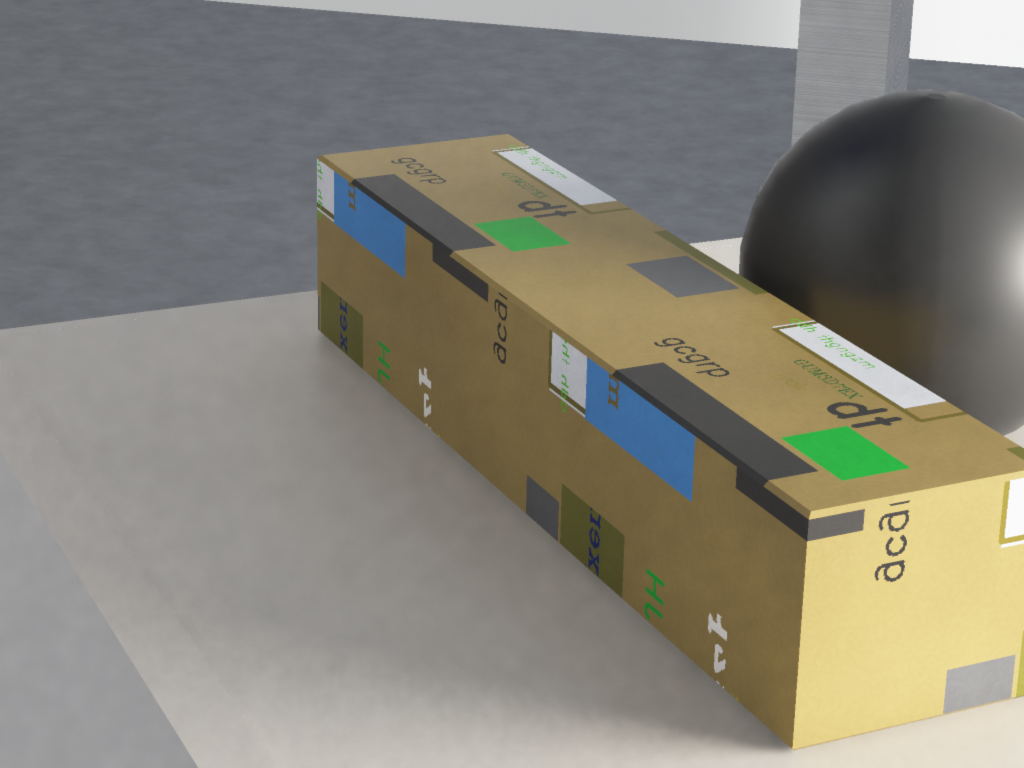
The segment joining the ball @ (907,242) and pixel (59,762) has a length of 17 cm.
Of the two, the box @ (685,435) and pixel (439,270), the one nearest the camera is the box @ (685,435).
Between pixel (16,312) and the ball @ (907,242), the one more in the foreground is the ball @ (907,242).
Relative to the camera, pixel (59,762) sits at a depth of 45 cm.
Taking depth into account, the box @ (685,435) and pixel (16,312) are 337 cm apart.
